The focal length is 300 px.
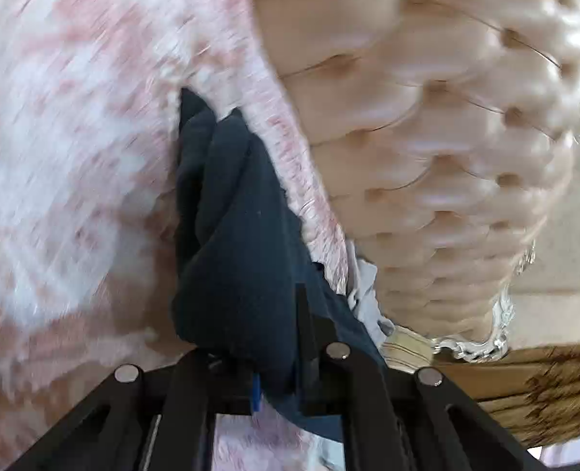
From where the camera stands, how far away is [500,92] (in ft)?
1.15

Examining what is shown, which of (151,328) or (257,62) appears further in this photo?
(257,62)

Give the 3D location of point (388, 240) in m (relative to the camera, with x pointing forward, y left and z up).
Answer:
(0.658, -0.226, -0.012)

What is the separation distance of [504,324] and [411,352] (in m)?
0.68

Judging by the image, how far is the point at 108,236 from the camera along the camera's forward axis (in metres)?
0.14

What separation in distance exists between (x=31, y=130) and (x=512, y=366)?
1.82 meters

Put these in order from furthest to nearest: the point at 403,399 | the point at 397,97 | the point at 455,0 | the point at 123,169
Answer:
the point at 397,97, the point at 455,0, the point at 123,169, the point at 403,399

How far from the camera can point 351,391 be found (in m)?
0.07

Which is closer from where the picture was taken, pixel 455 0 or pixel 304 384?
pixel 304 384

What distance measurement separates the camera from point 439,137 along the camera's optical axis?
438 millimetres

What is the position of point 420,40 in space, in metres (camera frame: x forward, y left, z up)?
(0.332, -0.191, 0.277)

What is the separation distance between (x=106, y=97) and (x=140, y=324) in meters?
0.13

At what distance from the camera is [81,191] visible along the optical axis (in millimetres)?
123

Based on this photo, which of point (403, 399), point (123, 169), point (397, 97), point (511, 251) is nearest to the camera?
point (403, 399)

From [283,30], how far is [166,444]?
470 millimetres

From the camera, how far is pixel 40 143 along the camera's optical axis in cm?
10.0

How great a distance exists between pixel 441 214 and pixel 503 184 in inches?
6.02

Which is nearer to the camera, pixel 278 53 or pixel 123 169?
pixel 123 169

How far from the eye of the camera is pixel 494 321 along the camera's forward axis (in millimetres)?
1063

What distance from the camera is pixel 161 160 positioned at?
6.82 inches

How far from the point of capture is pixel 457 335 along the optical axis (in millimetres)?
1046

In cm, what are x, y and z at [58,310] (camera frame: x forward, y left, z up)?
(10.9, 11.1, -3.8)

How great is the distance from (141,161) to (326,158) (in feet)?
1.34
